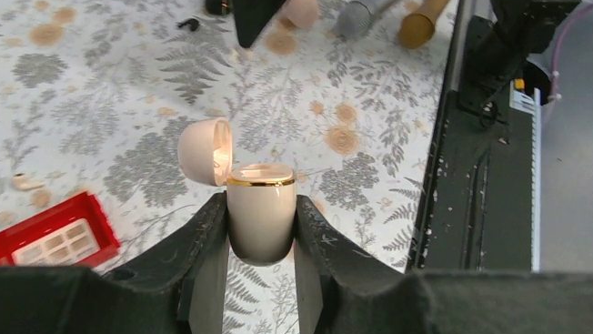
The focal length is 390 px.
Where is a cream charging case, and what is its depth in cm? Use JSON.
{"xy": [260, 184], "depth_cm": 11.6}
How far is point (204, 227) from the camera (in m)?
0.106
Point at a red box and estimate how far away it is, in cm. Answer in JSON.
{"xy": [46, 229], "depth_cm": 38.6}
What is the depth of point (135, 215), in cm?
41.2
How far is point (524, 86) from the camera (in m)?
0.574
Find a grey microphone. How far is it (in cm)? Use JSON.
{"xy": [362, 11], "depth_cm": 54.5}
